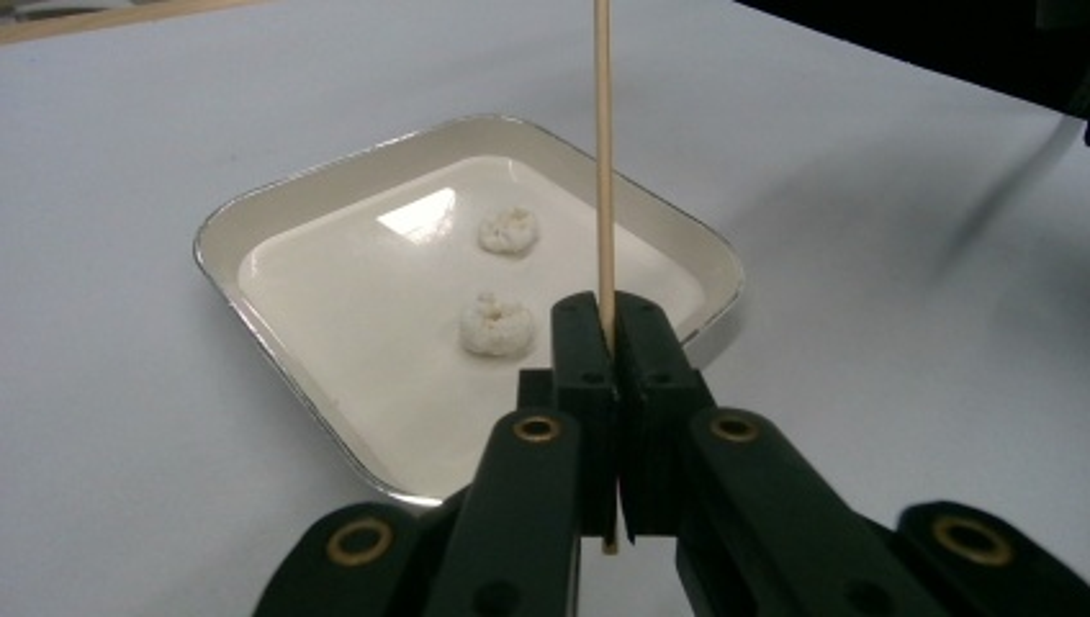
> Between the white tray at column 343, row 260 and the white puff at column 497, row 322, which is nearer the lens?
The white puff is closest.
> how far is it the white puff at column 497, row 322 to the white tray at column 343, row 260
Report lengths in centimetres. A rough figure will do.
It comes to 7 centimetres.
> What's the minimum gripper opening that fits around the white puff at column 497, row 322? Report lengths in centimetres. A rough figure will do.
2 centimetres, roughly.
